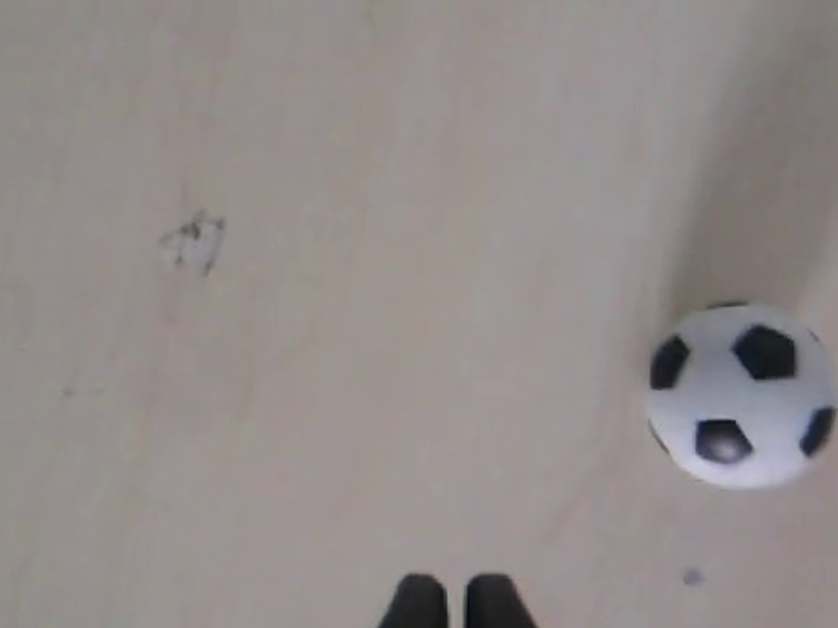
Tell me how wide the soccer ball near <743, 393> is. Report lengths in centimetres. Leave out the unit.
3.3
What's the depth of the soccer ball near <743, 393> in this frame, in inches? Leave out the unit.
6.2
